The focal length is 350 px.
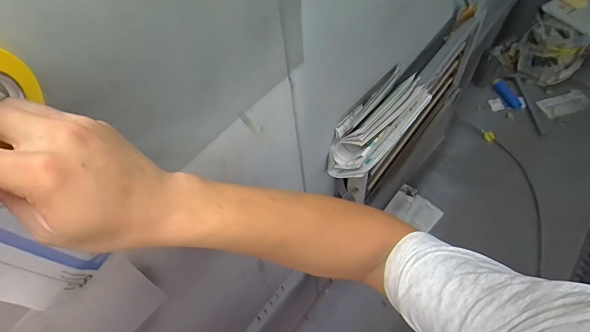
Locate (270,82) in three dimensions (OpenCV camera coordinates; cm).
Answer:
(-3.4, -11.7, 48.3)

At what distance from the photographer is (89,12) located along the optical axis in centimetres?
26.0

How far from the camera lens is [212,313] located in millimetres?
734

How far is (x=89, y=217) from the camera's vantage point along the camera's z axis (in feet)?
0.68

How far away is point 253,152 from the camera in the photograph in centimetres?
52.9

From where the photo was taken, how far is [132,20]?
0.29m

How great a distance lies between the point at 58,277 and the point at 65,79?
185 mm

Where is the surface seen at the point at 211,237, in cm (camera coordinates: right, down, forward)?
(-6.4, 5.4, 26.5)

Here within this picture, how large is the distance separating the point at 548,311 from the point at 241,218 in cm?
22.8

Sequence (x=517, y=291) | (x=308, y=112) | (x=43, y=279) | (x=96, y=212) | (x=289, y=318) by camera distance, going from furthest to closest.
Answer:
(x=289, y=318) → (x=308, y=112) → (x=43, y=279) → (x=517, y=291) → (x=96, y=212)

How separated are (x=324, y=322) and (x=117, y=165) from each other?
1385 millimetres

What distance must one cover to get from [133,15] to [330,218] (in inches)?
9.64

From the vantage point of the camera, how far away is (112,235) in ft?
0.72

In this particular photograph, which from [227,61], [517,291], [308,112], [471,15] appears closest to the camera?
[517,291]

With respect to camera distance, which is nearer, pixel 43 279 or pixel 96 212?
pixel 96 212

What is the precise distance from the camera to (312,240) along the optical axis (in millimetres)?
313

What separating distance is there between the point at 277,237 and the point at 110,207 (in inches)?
5.23

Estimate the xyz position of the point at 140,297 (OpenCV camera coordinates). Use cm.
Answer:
(-21.5, 18.3, 48.2)

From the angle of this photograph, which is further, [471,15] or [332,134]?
[471,15]

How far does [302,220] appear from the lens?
313 mm

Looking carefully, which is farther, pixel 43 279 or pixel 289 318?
pixel 289 318

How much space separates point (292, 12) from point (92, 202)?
34.1 cm

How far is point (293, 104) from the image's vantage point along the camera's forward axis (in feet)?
1.82
